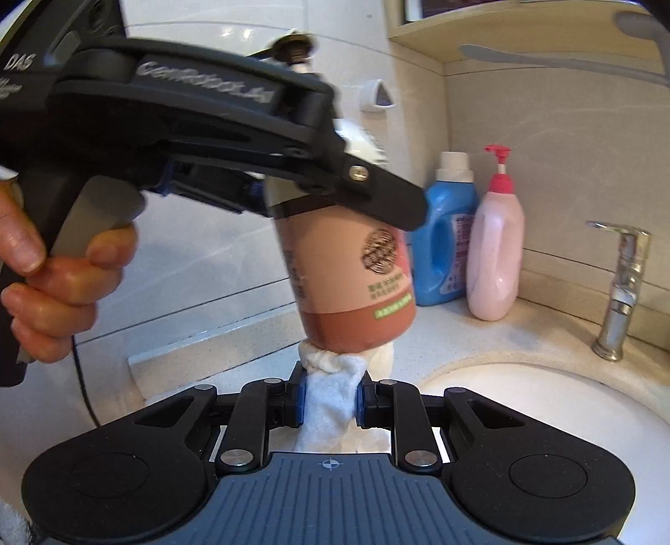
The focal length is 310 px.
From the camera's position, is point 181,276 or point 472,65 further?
point 472,65

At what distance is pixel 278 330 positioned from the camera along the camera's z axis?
36.3 cm

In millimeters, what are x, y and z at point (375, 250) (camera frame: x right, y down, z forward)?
(18, -16, 121)

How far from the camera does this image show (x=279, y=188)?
0.394ft

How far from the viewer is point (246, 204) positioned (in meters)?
0.16

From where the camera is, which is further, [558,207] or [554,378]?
[558,207]

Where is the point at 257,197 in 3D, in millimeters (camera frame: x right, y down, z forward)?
(-38, -50, 158)

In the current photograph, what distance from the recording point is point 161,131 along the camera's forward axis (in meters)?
0.07

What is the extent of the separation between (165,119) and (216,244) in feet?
0.84

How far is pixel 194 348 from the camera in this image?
0.30m

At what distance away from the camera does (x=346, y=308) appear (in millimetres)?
124

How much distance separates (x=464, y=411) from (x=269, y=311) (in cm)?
30.7

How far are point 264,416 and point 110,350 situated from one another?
276 mm

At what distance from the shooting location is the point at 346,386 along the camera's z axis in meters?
0.11

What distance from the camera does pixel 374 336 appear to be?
0.417 ft

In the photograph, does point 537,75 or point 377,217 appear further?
point 537,75

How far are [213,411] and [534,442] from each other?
0.287 feet

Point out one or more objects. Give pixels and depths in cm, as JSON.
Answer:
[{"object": "white cloth", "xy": [331, 398], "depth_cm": 10.8}, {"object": "pink pump bottle", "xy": [496, 256], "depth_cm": 34.1}, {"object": "blue jug", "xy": [446, 235], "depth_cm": 42.5}, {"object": "white basin", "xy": [544, 403], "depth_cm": 29.9}]
